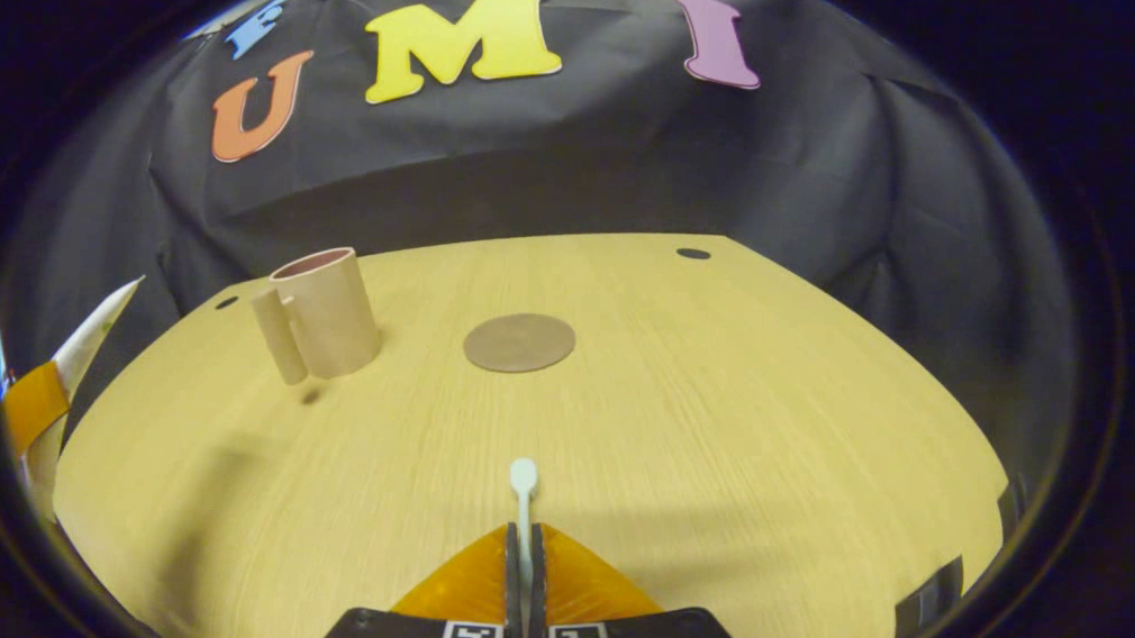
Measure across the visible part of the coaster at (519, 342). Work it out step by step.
Physical size: about 9.3 cm
Edge pixels: (464, 342), (575, 342)
Size in the image = 575 - 464 = 111 px
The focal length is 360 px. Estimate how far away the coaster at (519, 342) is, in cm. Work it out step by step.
Distance = focal length * physical size / size in the image = 360 * 9.3 / 111 = 30.2 cm
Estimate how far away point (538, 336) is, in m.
0.302
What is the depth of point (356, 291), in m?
0.261
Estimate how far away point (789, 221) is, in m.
0.508
